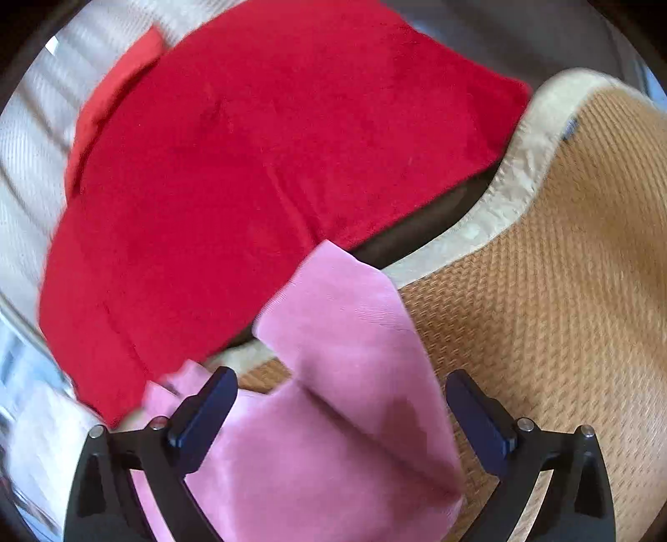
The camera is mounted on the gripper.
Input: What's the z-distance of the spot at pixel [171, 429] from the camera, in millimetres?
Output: I'd say 63 millimetres.
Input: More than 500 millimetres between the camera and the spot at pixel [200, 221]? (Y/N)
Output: N
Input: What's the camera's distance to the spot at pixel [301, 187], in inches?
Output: About 10.5 inches from the camera.
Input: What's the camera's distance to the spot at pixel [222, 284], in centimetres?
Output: Roughly 31.0 centimetres from the viewpoint.
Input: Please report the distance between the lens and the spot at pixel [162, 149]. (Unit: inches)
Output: Roughly 10.7 inches.
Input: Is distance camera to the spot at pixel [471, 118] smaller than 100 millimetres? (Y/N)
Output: N
